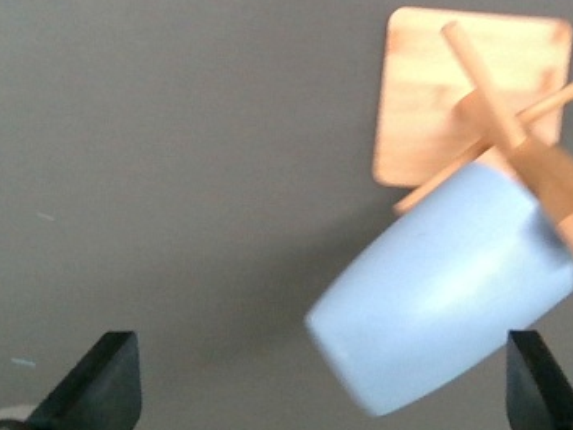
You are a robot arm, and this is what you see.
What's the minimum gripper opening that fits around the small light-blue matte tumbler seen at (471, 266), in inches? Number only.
2.8
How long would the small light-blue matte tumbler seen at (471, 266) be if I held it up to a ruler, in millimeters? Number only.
112
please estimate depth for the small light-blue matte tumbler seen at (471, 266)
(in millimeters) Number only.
266
